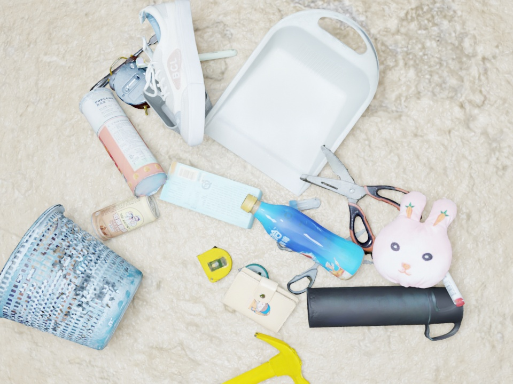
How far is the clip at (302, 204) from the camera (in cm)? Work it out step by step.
Edges: (289, 206), (320, 203)
Real size across the view ≈ 5.6 cm
Apparent size = √((320 − 289)² + (206 − 203)²) = 31 px
Focal length ≈ 490 px
Depth = focal length × real size ÷ apparent size = 490 × 5.6 ÷ 31 = 88.5 cm
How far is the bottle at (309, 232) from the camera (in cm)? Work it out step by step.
Edges: (242, 201), (358, 269)
Real size across the view ≈ 22.6 cm
Apparent size = √((358 − 242)² + (269 − 201)²) = 134 px
Depth = focal length × real size ÷ apparent size = 490 × 22.6 ÷ 134 = 82.6 cm
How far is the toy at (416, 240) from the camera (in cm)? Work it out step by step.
Edges: (414, 191), (414, 287)
Real size across the view ≈ 15.7 cm
Apparent size = 287 − 191 = 96 px
Depth = focal length × real size ÷ apparent size = 490 × 15.7 ÷ 96 = 80.1 cm
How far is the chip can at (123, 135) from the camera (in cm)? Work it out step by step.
Edges: (90, 91), (155, 192)
Real size across the view ≈ 21.8 cm
Apparent size = √((155 − 90)² + (192 − 91)²) = 120 px
Depth = focal length × real size ÷ apparent size = 490 × 21.8 ÷ 120 = 89.0 cm
